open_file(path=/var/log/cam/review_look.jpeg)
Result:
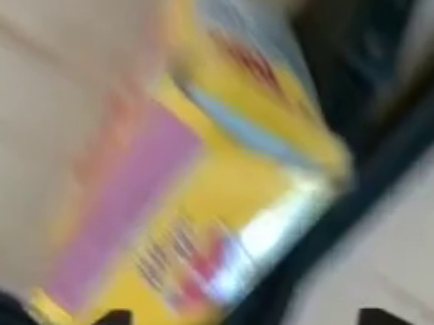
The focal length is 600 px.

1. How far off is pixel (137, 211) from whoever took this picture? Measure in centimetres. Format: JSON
{"answer_cm": 12.6}
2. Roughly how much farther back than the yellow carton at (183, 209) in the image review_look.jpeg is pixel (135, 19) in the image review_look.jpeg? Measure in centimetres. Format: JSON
{"answer_cm": 11.3}
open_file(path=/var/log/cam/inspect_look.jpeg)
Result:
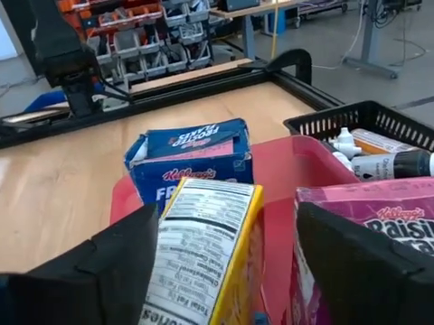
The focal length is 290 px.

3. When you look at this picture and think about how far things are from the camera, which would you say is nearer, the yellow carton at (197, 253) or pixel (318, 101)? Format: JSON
{"answer": "yellow carton at (197, 253)"}
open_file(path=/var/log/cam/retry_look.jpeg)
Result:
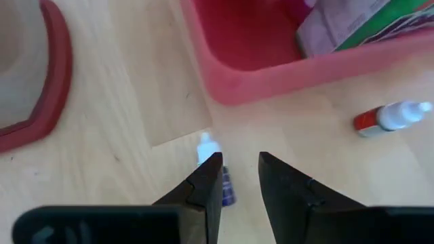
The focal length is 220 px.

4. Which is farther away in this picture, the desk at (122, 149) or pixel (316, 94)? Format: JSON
{"answer": "pixel (316, 94)"}
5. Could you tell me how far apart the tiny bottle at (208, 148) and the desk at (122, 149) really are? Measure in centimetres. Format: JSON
{"answer_cm": 5.9}
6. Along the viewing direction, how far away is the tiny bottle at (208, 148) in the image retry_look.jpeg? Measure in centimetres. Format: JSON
{"answer_cm": 15.6}
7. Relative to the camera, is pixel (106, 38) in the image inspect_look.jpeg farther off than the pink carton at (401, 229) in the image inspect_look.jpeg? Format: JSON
{"answer": true}
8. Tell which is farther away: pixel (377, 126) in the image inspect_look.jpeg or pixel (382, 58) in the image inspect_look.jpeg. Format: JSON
{"answer": "pixel (382, 58) in the image inspect_look.jpeg"}
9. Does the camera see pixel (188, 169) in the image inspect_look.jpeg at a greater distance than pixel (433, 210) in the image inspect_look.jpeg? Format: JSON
{"answer": true}
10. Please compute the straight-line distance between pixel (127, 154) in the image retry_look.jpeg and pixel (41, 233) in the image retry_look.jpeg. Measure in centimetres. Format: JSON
{"answer_cm": 11.8}
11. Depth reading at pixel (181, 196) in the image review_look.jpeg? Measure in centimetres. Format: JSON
{"answer_cm": 12.1}
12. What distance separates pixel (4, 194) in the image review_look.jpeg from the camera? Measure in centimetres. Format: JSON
{"answer_cm": 27.4}
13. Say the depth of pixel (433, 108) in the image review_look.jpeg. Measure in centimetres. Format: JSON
{"answer_cm": 23.8}
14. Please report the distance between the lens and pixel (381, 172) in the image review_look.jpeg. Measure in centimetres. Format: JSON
{"answer_cm": 24.5}
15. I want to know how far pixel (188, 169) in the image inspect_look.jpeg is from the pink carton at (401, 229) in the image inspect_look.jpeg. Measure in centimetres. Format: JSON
{"answer_cm": 10.6}
